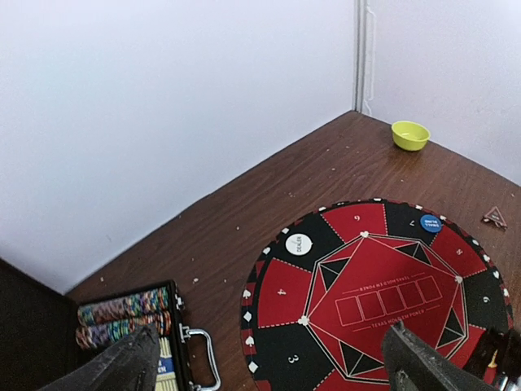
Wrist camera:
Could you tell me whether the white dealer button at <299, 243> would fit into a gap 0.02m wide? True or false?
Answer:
false
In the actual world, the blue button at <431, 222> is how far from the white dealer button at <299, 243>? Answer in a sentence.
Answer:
Taking depth into account, the blue button at <431, 222> and the white dealer button at <299, 243> are 0.279m apart.
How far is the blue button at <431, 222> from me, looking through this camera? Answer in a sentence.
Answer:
The camera sees the blue button at <431, 222> at a depth of 0.495m.
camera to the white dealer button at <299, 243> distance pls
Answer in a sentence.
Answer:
The white dealer button at <299, 243> appears at a camera distance of 0.500m.
